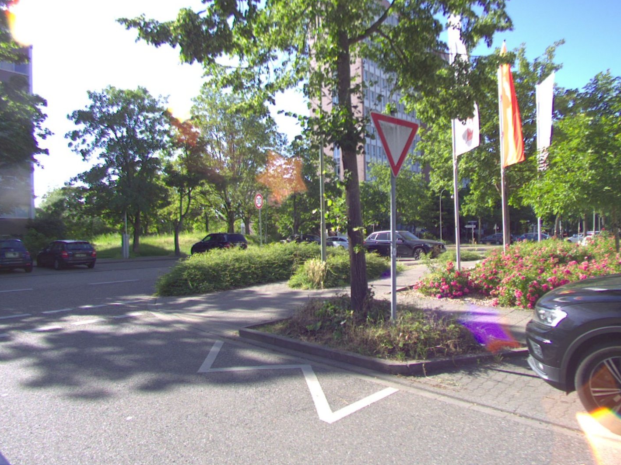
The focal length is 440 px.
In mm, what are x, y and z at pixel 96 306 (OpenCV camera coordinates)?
(-4761, 1598, 9950)

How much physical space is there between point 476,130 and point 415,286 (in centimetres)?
362

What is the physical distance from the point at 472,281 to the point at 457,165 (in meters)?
12.9

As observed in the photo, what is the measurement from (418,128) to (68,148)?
3352cm

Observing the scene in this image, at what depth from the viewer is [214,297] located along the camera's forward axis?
10.2 metres

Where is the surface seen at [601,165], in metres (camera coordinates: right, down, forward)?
(6.73, -1.50, 9.83)

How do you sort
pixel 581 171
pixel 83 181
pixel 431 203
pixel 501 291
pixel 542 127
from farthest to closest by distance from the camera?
1. pixel 431 203
2. pixel 83 181
3. pixel 542 127
4. pixel 581 171
5. pixel 501 291

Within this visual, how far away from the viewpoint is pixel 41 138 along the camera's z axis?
22.0 m

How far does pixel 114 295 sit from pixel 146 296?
1090mm

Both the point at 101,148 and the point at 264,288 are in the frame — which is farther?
the point at 101,148

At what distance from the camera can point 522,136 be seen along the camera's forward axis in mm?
11007

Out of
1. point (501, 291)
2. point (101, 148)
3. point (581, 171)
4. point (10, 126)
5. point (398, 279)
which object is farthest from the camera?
point (101, 148)

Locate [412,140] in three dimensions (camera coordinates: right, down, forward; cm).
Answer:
(127, -111, 538)

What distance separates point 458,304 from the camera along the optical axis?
795cm

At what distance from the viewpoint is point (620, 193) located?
9.07 m

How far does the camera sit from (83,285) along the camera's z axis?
14.2 metres

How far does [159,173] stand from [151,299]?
2467 centimetres

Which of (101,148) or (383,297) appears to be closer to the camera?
(383,297)

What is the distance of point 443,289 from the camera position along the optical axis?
28.4 ft

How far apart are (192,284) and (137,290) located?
2632 millimetres

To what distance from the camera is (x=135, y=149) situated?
3088 cm

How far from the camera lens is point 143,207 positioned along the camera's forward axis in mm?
29638

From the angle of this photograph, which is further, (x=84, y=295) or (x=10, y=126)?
(x=10, y=126)
